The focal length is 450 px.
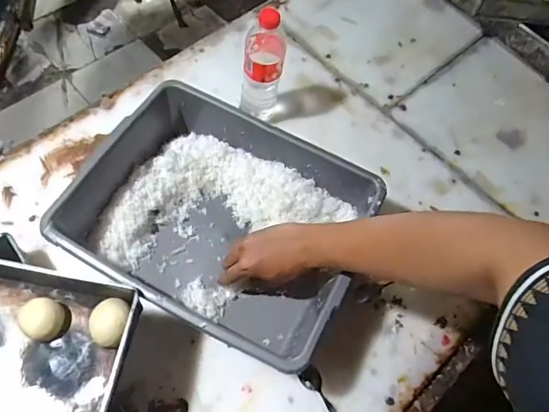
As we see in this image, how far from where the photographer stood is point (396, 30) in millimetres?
1018

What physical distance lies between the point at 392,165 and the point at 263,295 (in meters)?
0.353

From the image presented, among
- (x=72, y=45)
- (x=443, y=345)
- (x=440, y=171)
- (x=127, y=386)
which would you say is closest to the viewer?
(x=127, y=386)

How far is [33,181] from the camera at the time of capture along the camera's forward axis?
2.456 feet

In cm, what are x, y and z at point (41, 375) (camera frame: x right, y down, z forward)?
(-28.7, 20.8, 55.1)

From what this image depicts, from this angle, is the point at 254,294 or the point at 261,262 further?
the point at 254,294

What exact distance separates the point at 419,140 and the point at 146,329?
61.5cm

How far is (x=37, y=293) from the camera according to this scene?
0.595 meters

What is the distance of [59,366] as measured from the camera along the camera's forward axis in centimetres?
55.7

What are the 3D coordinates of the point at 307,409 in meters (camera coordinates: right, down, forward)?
(0.046, 0.283, 0.624)

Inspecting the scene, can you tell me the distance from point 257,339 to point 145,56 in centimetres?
209.5

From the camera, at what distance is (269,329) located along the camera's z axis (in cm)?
66.2

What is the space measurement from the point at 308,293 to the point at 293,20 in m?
0.664

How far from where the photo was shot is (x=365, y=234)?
1.700 ft

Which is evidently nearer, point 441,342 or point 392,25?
point 441,342

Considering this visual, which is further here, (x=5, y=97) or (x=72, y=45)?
(x=72, y=45)

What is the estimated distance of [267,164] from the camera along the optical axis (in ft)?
2.418

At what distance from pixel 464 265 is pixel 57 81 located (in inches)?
84.33

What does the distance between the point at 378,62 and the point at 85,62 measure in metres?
1.755

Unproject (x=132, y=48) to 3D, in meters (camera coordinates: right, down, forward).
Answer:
(-0.749, -0.829, 2.359)

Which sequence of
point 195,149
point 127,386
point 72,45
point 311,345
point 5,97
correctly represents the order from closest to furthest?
point 311,345, point 127,386, point 195,149, point 5,97, point 72,45

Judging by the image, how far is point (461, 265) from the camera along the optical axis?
0.406 m

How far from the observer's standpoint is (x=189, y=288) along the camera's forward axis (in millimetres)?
676
